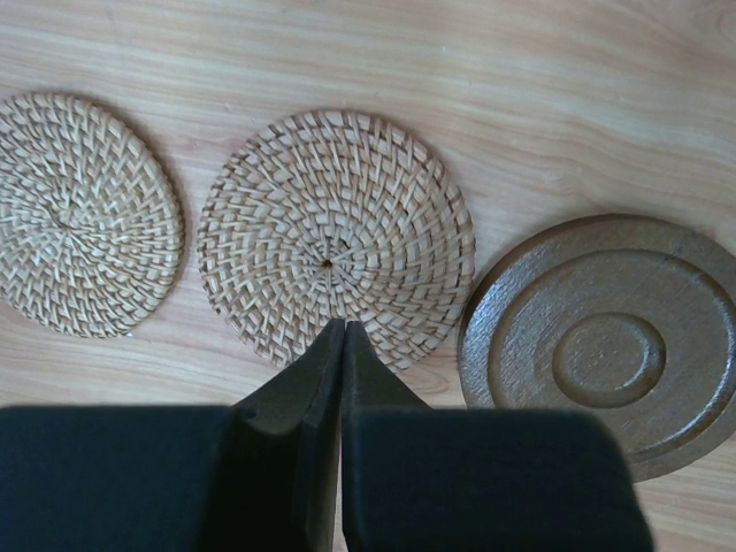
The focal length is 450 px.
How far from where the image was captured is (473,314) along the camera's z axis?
16.9 centimetres

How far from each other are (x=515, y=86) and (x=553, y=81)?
1.2 centimetres

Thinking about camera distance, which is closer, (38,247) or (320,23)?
(320,23)

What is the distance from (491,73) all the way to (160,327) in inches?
6.55

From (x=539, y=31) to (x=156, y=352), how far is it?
0.643 ft

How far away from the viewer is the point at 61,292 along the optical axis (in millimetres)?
190

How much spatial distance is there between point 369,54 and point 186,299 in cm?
12.1

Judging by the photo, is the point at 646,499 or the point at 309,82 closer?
the point at 309,82

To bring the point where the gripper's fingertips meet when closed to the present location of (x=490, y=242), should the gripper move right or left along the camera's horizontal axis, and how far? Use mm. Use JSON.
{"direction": "right", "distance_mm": 53}

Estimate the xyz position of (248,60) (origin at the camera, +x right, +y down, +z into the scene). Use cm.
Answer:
(-4.1, -7.5, 15.8)

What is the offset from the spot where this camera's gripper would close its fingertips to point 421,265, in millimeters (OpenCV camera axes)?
(28, -23, 20)

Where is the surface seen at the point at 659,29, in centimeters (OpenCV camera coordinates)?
(9.4, -7.7, 14.1)

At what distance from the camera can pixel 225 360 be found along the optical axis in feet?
0.642

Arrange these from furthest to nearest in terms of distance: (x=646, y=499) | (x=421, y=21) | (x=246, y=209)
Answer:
(x=646, y=499), (x=246, y=209), (x=421, y=21)

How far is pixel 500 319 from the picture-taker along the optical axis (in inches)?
6.59

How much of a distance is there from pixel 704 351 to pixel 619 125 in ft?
0.288

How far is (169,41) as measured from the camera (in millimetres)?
159

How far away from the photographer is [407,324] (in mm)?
177

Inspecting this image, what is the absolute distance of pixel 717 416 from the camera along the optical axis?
167 mm

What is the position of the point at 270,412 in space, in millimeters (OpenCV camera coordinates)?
(-16, 23, 75)

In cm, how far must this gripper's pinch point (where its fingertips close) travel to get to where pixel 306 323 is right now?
3.5

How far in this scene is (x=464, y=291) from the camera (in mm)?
170

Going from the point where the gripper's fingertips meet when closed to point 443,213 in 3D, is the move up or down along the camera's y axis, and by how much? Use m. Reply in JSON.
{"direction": "up", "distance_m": 0.041}

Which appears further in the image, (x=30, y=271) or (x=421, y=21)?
(x=30, y=271)

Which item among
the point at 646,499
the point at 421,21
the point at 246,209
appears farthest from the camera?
the point at 646,499

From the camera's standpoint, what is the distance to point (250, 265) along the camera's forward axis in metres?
0.175
